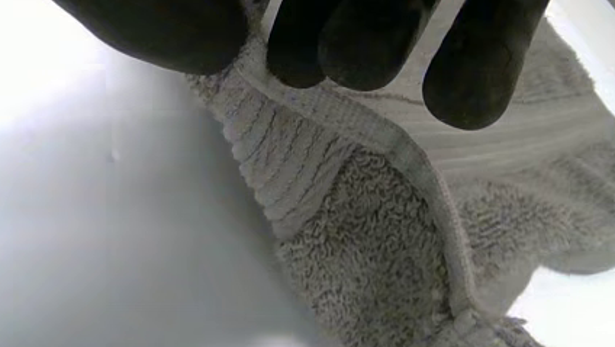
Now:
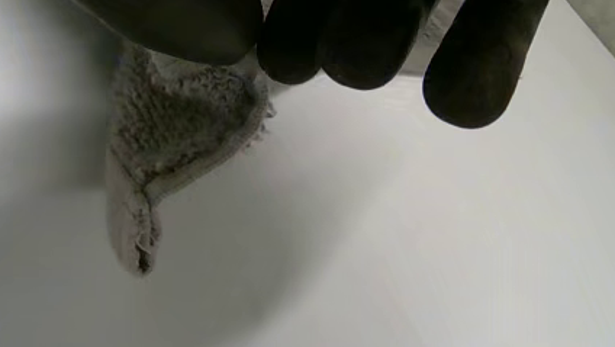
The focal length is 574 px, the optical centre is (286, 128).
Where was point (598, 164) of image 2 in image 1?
out of view
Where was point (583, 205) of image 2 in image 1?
out of view
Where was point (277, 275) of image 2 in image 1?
out of view
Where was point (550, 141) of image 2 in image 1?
out of view
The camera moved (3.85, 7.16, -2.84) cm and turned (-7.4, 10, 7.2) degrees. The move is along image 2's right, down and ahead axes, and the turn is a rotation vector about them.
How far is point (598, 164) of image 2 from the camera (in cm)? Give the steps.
In image 1: out of view, so can't triangulate
Estimated depth ≈ 41.9 cm
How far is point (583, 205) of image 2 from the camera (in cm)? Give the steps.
In image 1: out of view, so can't triangulate
Estimated depth ≈ 36.5 cm
